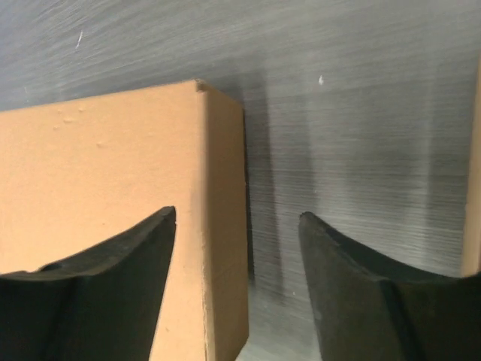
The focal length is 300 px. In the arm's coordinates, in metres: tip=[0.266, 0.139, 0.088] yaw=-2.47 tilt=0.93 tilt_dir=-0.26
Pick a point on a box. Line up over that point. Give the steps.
Box: pixel (91, 165)
Where the gripper would land: (305, 191)
Offset right in the picture ≈ -0.115 m
Offset up in the picture ≈ 0.018 m
Picture right, in the arm's axes = (cos(yaw), sin(yaw)) = (cos(-2.47), sin(-2.47)) = (-0.783, -0.622)
Picture up, in the arm's axes = (-sin(yaw), cos(yaw)) = (0.622, -0.783)
Move = offset right × picture right + offset up × picture up = -0.115 × (-0.783, -0.622) + 0.018 × (0.622, -0.783) = (0.101, 0.057) m
Goal = tip + move = (0.266, 0.139) + (0.101, 0.057) = (0.367, 0.196) m
Distance to move = √(0.101² + 0.057²) = 0.116 m
Lined up to begin with (within 0.02 m)? 0.116 ≥ 0.02, so no
